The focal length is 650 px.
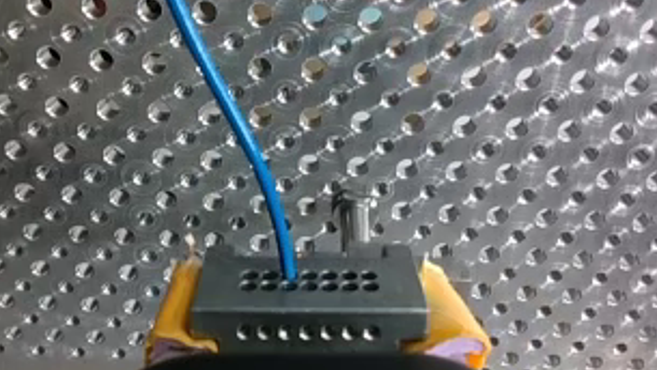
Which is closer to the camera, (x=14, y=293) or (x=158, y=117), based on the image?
(x=158, y=117)

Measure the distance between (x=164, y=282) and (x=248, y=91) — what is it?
0.344ft

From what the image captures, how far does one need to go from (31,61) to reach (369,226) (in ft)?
0.495

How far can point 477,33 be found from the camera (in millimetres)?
240

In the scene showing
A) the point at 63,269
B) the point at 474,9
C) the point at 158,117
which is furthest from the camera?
the point at 63,269

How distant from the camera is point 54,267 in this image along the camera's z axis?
293mm

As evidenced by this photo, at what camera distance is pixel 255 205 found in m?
0.278

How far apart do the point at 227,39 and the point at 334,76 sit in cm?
4.3

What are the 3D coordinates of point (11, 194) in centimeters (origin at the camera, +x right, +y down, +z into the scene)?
(-13.6, 0.4, 27.4)

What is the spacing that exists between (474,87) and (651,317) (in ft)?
0.480

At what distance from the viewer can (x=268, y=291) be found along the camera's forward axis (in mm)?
114

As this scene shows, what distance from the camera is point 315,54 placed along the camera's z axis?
244 mm

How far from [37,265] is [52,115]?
80 mm

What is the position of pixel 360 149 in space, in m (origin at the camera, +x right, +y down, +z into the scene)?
(0.013, -0.014, 0.263)

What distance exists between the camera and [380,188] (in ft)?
0.900

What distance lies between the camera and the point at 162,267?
0.293 metres

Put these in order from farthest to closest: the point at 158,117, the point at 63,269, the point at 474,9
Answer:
the point at 63,269 → the point at 158,117 → the point at 474,9

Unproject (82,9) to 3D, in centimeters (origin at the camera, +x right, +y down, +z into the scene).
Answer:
(-9.0, -6.4, 23.5)

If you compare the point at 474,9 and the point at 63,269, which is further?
the point at 63,269

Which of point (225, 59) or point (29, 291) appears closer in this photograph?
point (225, 59)

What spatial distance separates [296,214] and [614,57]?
137mm

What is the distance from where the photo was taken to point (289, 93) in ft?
0.831

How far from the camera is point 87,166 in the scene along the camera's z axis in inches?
10.51
